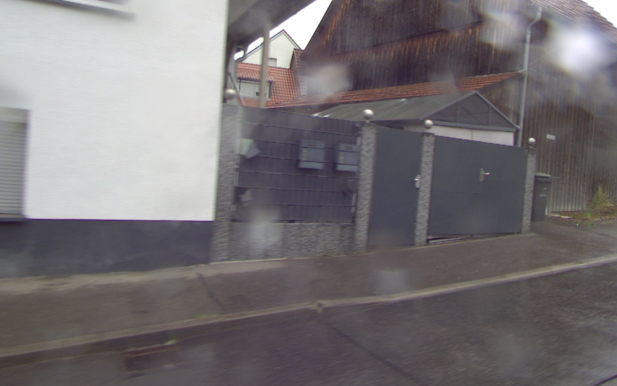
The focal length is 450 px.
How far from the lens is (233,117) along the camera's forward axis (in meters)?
5.67

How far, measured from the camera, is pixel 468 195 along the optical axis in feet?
27.1

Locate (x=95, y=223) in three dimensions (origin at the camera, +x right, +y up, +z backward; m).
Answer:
(-2.33, -0.31, -4.95)

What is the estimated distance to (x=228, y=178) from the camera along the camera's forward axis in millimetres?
5696

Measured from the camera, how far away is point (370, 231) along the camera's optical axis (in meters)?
7.00

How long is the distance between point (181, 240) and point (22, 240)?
1625 mm

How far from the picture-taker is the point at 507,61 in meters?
11.4

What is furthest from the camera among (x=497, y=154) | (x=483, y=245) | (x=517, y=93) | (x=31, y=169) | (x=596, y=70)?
(x=596, y=70)

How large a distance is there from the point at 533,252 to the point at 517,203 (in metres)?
1.75

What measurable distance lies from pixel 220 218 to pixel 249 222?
449 millimetres

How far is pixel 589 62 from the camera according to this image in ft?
44.4

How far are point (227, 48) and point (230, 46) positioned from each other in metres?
0.04

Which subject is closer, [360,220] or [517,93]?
[360,220]

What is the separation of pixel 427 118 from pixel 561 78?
7450mm

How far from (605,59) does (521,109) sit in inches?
196

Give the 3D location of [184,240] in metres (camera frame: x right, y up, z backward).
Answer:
(-1.48, -0.54, -5.42)

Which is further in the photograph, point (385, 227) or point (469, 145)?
point (469, 145)

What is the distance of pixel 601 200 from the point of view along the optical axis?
1443 centimetres

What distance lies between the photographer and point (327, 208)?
658 cm

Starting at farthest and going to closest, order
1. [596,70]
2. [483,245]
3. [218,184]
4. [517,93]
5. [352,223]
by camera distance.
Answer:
[596,70] → [517,93] → [483,245] → [352,223] → [218,184]

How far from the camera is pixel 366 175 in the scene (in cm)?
685

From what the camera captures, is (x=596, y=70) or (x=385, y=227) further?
(x=596, y=70)

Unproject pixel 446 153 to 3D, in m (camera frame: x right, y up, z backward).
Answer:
(2.38, 0.65, -7.83)
